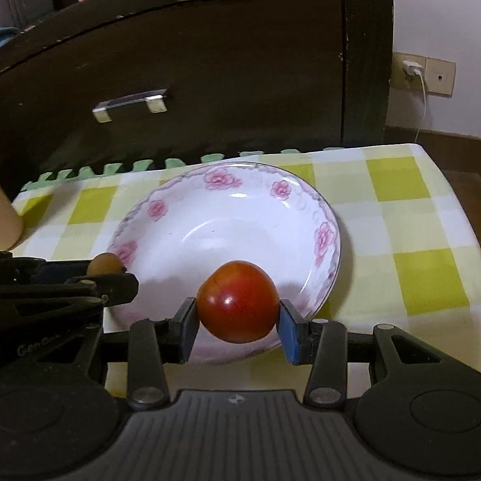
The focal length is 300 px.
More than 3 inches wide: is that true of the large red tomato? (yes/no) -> No
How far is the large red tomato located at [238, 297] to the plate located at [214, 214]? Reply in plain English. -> ~6.0 inches
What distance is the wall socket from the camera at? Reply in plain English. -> Its depth is about 20.5 inches.
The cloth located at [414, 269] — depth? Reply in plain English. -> Close to 8.2 inches.
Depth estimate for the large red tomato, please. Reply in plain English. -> Close to 4.9 inches.
